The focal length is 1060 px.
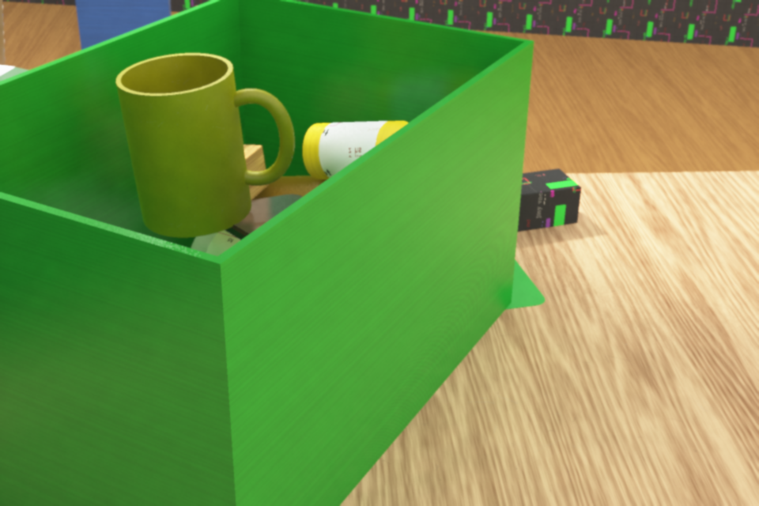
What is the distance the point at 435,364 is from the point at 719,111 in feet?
9.617

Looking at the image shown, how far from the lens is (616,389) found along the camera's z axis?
763 mm

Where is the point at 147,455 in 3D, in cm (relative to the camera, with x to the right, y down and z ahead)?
(-12.1, 10.6, 55.1)

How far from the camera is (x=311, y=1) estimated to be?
421.3 cm

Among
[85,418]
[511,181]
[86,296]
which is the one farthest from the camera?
[511,181]

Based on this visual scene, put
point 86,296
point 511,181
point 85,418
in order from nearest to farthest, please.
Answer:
1. point 86,296
2. point 85,418
3. point 511,181

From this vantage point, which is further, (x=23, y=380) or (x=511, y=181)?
(x=511, y=181)

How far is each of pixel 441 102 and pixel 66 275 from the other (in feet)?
0.828

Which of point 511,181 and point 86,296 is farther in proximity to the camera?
point 511,181

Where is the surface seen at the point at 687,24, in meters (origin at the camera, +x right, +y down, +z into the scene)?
(1.171, -0.867, 4.022)

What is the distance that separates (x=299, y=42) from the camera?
0.853 m

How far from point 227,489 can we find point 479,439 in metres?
0.230

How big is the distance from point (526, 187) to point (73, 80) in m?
0.430

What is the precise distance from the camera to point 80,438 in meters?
0.574

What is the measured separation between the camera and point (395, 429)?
2.310 ft

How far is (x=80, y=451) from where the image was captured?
0.579m

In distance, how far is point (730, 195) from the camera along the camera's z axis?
41.47 inches

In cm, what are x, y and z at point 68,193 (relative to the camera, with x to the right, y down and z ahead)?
(-21.8, -4.2, 74.2)

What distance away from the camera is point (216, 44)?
853 mm

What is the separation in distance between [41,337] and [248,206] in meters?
0.224

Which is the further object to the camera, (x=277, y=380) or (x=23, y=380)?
(x=23, y=380)

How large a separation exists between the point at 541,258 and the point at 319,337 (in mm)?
405

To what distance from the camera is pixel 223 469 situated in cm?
52.6
